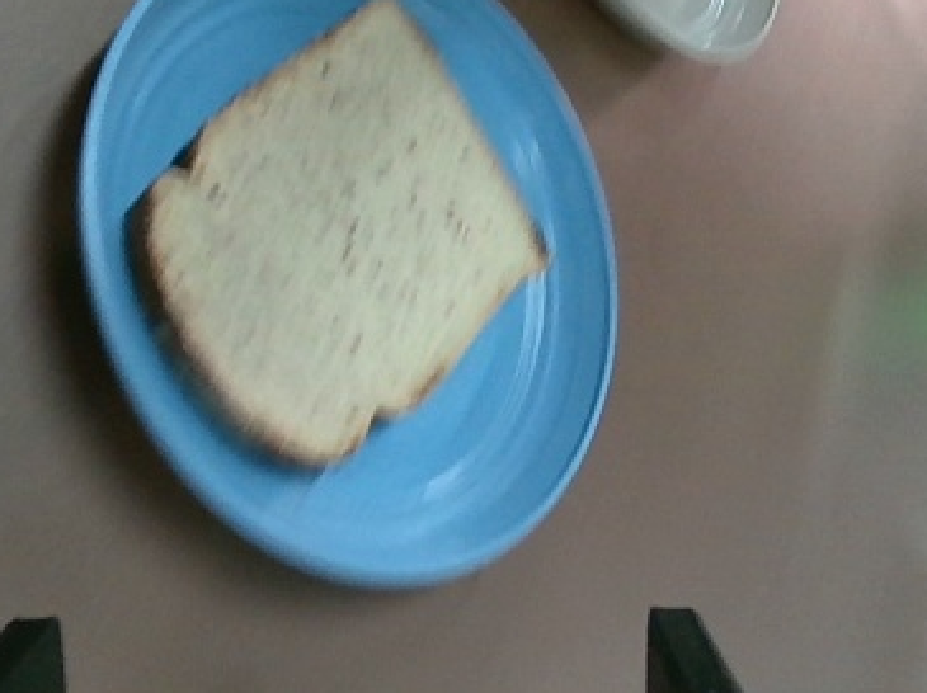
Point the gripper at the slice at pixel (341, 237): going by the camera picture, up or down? Up.
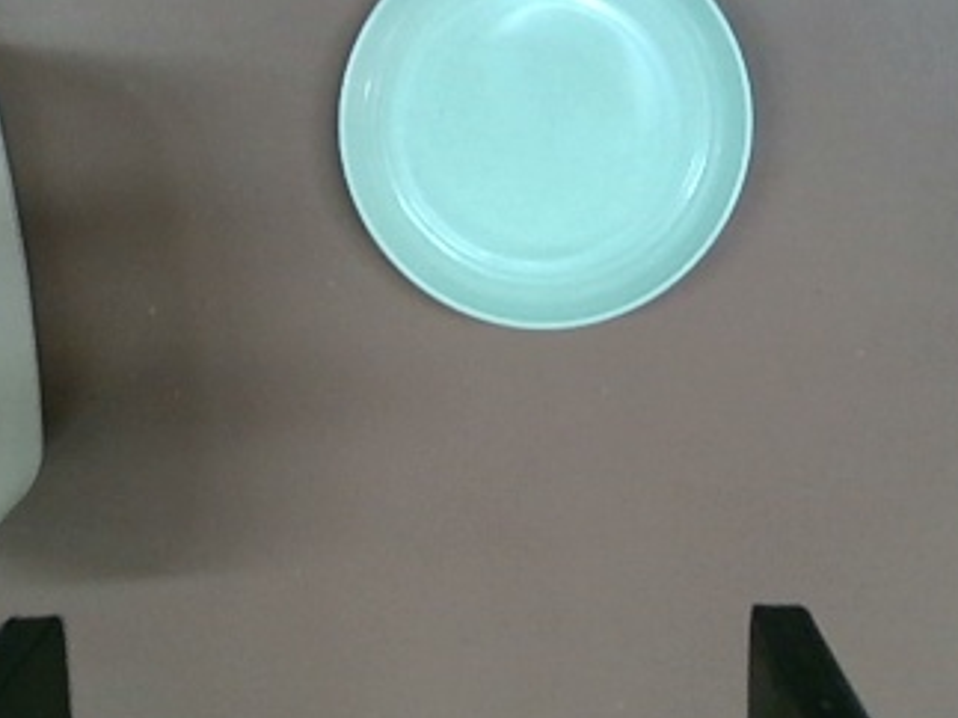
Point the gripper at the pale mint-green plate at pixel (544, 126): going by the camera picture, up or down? Up.
